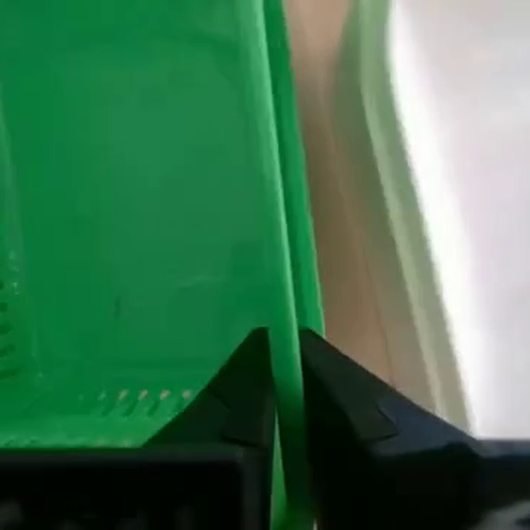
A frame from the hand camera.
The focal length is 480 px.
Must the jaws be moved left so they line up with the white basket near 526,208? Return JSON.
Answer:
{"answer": false}
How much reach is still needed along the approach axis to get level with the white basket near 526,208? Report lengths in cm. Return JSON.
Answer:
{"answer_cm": 9.3}
